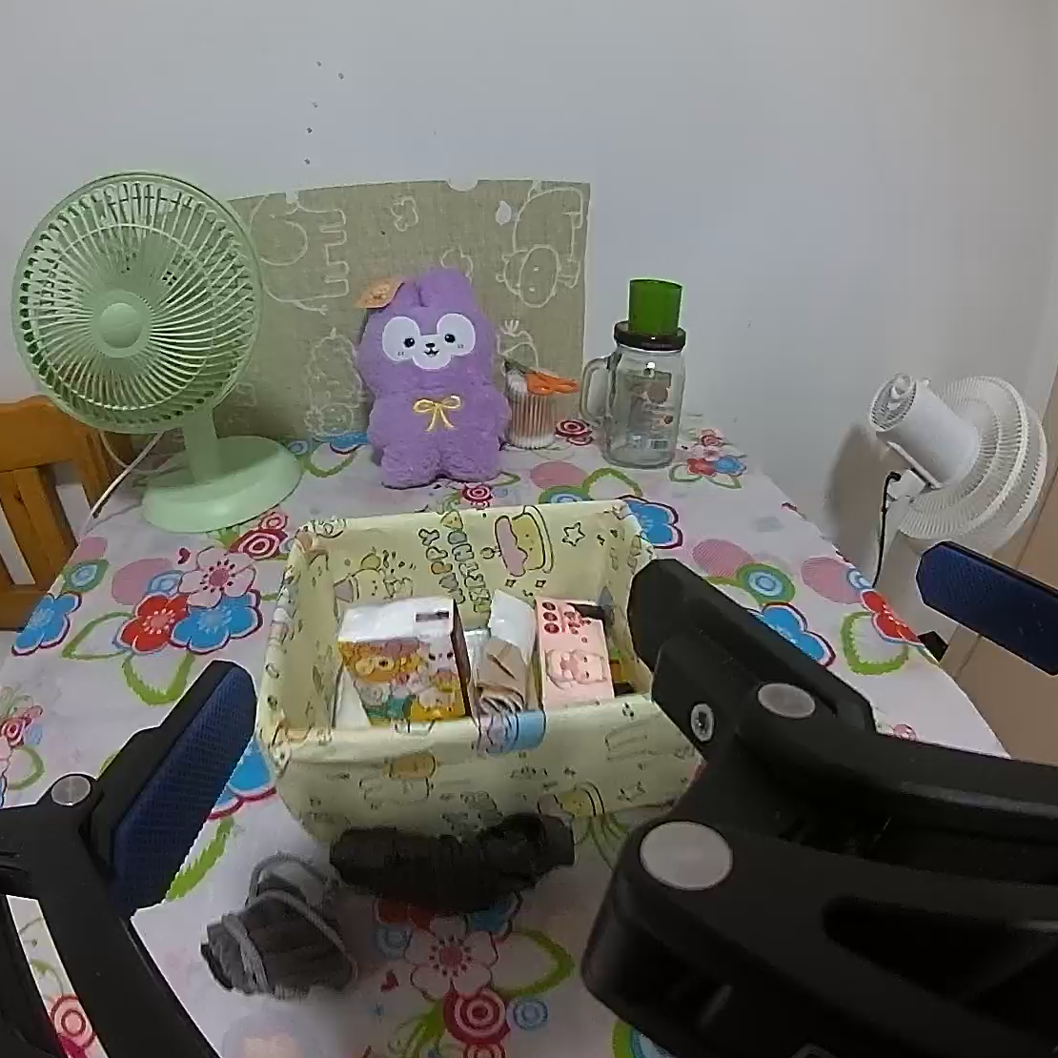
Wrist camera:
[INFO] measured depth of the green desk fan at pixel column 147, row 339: 37 centimetres
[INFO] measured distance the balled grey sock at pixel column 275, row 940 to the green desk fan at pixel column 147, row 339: 40 centimetres
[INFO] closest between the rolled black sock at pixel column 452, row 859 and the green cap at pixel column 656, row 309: the rolled black sock
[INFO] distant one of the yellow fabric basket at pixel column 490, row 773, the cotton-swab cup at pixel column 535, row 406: the cotton-swab cup
